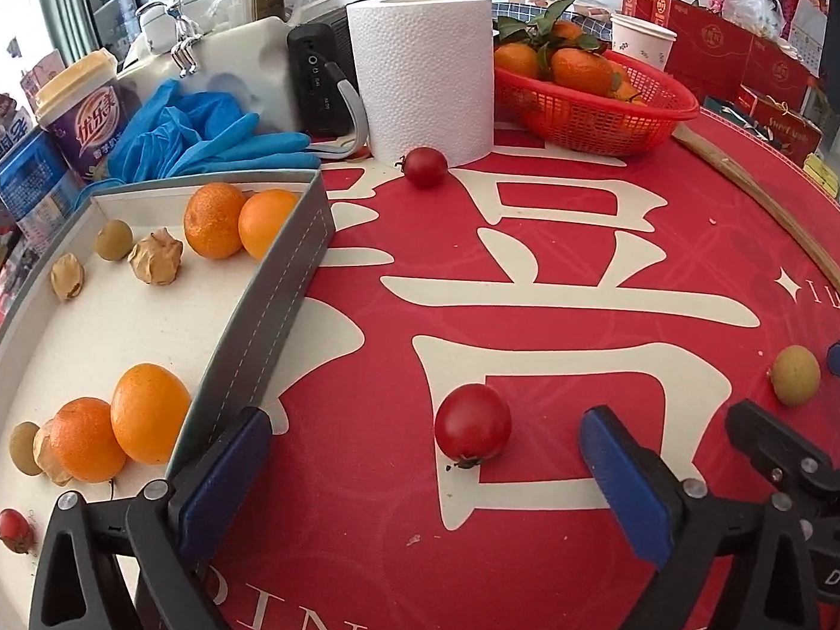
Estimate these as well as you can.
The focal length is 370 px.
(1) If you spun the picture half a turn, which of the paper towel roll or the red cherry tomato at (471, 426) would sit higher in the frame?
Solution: The red cherry tomato.
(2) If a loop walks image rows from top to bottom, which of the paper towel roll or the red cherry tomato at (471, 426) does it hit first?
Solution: The paper towel roll.
